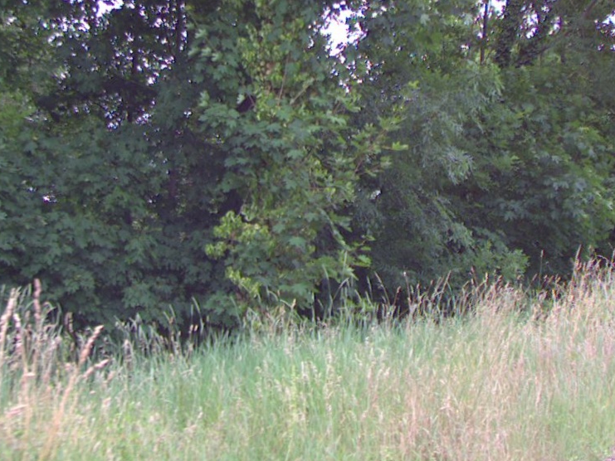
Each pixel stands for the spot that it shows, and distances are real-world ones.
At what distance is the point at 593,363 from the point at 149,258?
628 centimetres

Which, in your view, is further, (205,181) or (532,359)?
(205,181)

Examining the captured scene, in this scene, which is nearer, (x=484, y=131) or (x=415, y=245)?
(x=415, y=245)

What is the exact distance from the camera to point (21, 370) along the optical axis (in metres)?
9.35

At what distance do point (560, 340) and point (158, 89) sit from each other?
5224 millimetres

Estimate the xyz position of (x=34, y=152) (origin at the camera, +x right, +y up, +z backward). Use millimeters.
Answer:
(-3412, 934, -9958)

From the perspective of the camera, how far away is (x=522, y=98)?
14.4 metres

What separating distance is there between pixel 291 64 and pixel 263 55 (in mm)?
535

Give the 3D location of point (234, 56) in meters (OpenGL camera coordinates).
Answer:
(-0.74, 1.65, -8.08)

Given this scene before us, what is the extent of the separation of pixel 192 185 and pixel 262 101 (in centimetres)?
277

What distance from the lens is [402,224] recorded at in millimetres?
12547

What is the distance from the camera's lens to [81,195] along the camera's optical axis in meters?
9.91

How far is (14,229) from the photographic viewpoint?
360 inches

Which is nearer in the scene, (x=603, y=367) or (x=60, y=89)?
(x=603, y=367)

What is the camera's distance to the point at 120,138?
10.2 m

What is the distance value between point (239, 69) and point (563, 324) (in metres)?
3.73

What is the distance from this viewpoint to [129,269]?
10213mm

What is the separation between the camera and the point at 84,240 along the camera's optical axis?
955cm

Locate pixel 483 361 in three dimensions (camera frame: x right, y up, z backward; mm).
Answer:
(1299, -946, -6356)

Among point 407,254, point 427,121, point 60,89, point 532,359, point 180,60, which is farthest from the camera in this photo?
point 407,254

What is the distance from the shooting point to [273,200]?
832cm

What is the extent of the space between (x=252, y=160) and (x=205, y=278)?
3021 mm

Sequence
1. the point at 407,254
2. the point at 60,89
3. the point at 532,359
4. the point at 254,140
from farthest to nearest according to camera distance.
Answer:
the point at 407,254 → the point at 60,89 → the point at 254,140 → the point at 532,359
